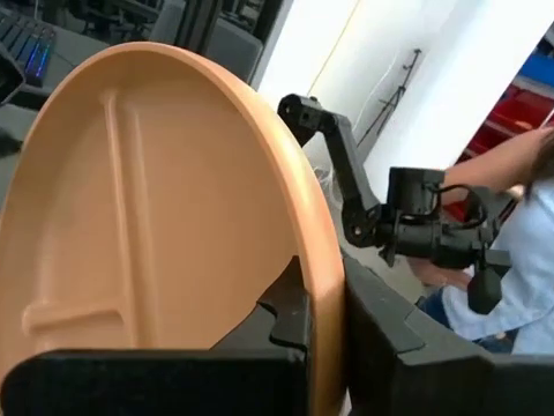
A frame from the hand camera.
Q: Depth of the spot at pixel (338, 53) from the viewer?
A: approximately 2.40 meters
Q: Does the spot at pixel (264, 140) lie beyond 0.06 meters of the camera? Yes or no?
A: yes
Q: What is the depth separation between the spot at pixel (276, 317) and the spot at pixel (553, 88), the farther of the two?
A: approximately 2.79 meters
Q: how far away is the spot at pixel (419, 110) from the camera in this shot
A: approximately 2.30 meters
